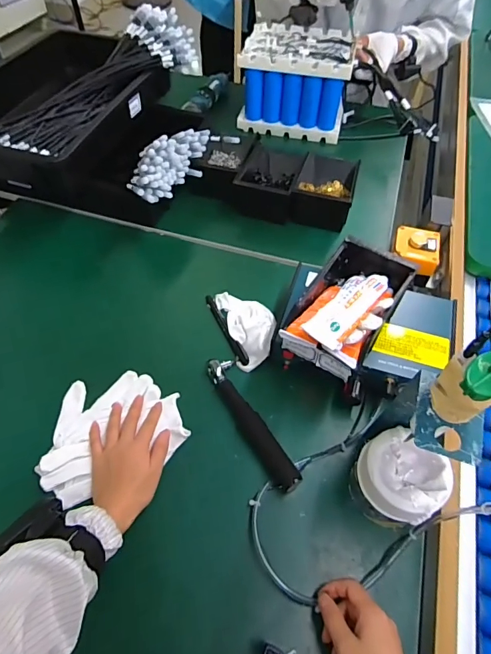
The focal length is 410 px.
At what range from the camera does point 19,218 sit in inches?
30.08

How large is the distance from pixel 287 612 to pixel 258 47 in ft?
3.241

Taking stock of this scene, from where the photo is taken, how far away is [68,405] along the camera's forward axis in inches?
21.53

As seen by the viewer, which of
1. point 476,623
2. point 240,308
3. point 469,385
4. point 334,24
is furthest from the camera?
point 334,24

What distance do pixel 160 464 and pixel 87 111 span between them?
0.682 meters

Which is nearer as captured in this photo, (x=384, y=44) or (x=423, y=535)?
(x=423, y=535)

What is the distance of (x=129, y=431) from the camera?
0.510 meters

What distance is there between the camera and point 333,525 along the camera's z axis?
1.544 feet

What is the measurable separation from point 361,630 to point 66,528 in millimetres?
295

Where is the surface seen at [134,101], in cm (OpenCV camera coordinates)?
(-20.7, -42.1, 75.6)

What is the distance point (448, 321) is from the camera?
559mm

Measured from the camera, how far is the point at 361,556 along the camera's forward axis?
1.479 feet

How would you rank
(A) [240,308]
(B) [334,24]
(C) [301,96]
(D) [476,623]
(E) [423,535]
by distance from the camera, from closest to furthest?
(D) [476,623] → (E) [423,535] → (A) [240,308] → (C) [301,96] → (B) [334,24]

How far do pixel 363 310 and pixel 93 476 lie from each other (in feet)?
1.240

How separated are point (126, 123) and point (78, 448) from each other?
0.576m

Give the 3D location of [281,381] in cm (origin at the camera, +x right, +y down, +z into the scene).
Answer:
(5.1, 7.7, 57.6)

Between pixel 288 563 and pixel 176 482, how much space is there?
0.155 m

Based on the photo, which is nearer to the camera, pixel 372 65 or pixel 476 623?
pixel 476 623

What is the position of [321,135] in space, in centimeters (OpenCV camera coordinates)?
(17.2, -43.2, 91.4)

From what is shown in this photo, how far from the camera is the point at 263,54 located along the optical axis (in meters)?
0.826

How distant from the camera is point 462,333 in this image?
1.986 feet

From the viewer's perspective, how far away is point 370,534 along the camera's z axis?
18.25 inches

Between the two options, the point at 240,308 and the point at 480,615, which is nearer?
the point at 480,615
